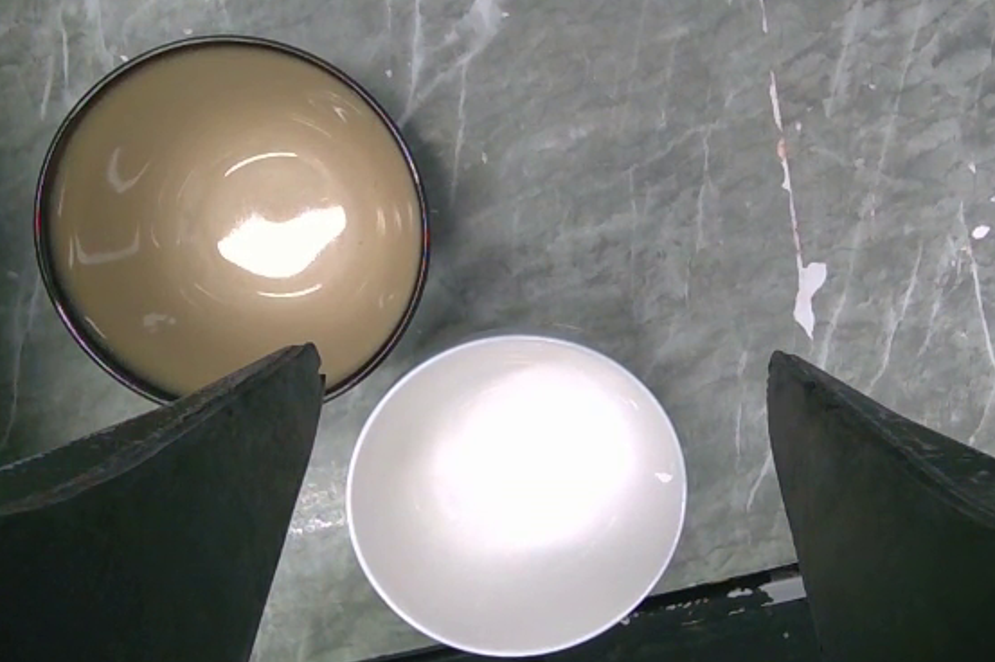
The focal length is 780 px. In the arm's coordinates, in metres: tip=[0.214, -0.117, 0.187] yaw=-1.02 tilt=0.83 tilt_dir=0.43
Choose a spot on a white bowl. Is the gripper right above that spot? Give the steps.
White bowl: at (519, 465)
Where the gripper would land: (505, 290)
Error right in the image ≈ 0.005 m
Error up in the image ≈ -0.071 m
Image right, in the arm's axes = (cos(yaw), sin(yaw)) = (cos(-1.02), sin(-1.02)) = (0.523, -0.852)
Image up, in the arm's axes = (-sin(yaw), cos(yaw)) = (0.852, 0.523)
Move = error right × image right + error up × image up = 0.005 × (0.523, -0.852) + (-0.071) × (0.852, 0.523) = (-0.058, -0.041) m
New position = tip + move = (0.214, -0.117) + (-0.058, -0.041) = (0.156, -0.158) m
Length of the move = √((-0.058)² + (-0.041)²) = 0.071 m
Lined up (within 0.02 m)? 0.071 ≥ 0.02, so no
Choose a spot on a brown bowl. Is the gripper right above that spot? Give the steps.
Brown bowl: at (233, 234)
Where the gripper would land: (505, 290)
Error right in the image ≈ -0.105 m
Error up in the image ≈ 0.022 m
Image right, in the arm's axes = (cos(yaw), sin(yaw)) = (cos(-1.02), sin(-1.02)) = (0.523, -0.852)
Image up, in the arm's axes = (-sin(yaw), cos(yaw)) = (0.852, 0.523)
Move = error right × image right + error up × image up = -0.105 × (0.523, -0.852) + 0.022 × (0.852, 0.523) = (-0.036, 0.101) m
New position = tip + move = (0.214, -0.117) + (-0.036, 0.101) = (0.178, -0.016) m
Length of the move = √((-0.036)² + 0.101²) = 0.107 m
Lined up (within 0.02 m)? 0.107 ≥ 0.02, so no
